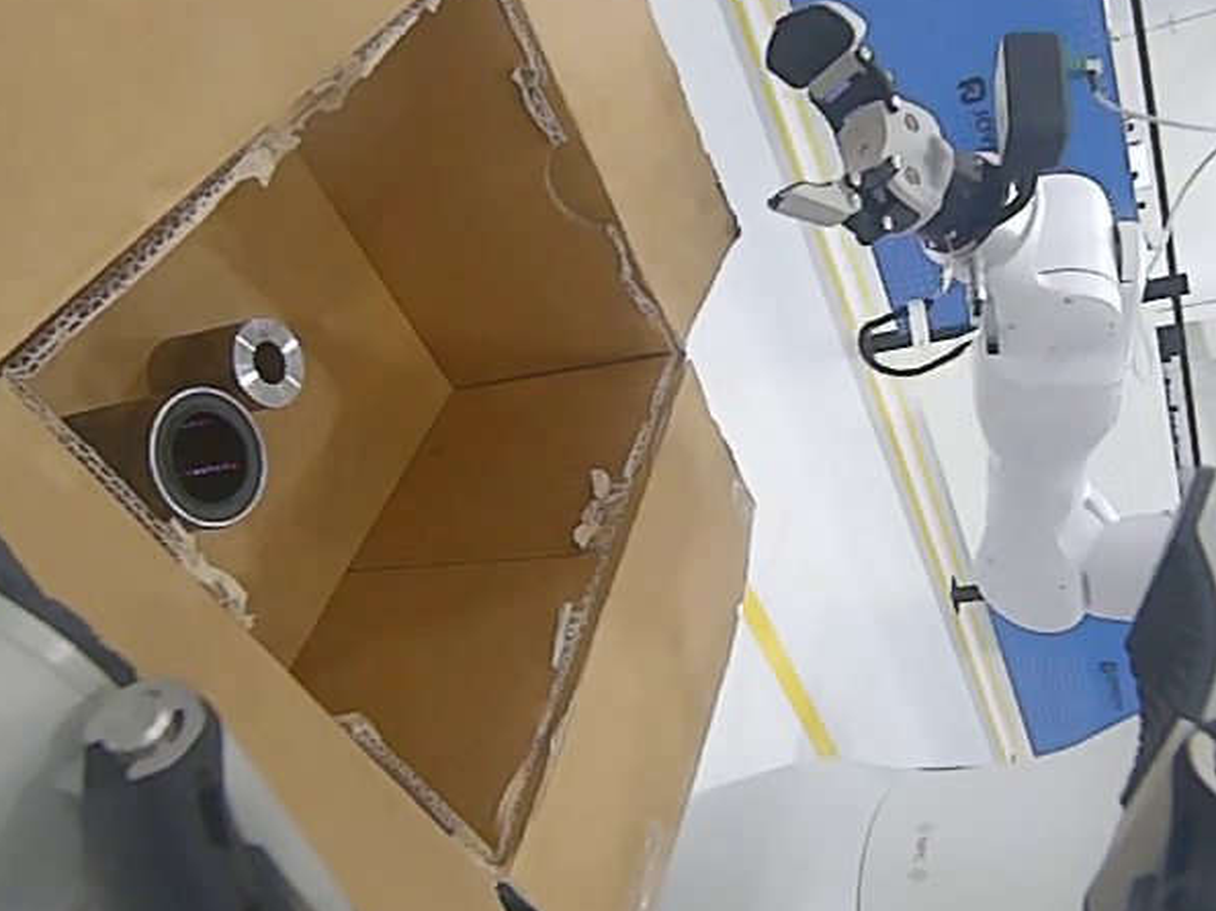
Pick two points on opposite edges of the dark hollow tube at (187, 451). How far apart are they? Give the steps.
True span ≈ 5.4 cm
Opposite edges: (138, 400), (248, 513)
Span in pixels = sqrt((248 - 138)^2 + (513 - 400)^2) = 158 px
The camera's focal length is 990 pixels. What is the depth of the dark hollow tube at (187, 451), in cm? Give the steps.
Depth = focal length * true span / span in pixels = 990 * 5.4 / 158 = 33.8 cm
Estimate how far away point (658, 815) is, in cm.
44.4
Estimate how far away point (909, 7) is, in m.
2.868
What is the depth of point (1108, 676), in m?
3.832
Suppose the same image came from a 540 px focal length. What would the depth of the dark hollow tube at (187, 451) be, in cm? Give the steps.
Depth = focal length * true span / span in pixels = 540 * 5.4 / 158 = 18.5 cm
